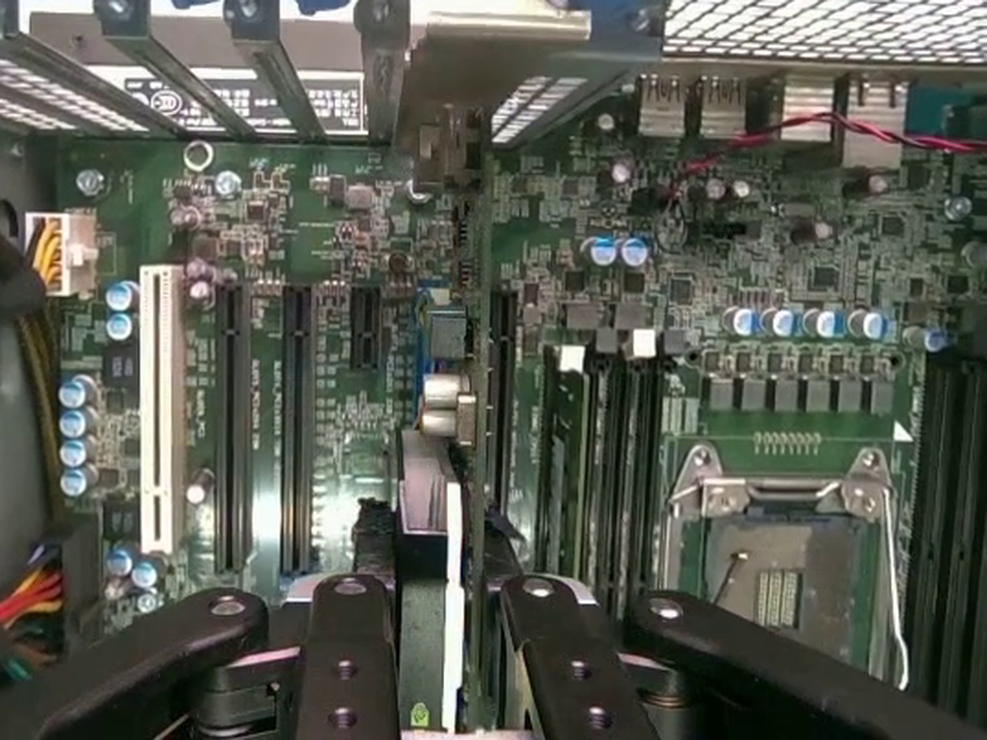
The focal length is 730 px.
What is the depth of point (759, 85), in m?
0.20
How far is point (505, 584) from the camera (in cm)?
11.0
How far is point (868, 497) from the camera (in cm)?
23.0
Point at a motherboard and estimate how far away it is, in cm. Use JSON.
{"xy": [702, 321], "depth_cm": 22.8}
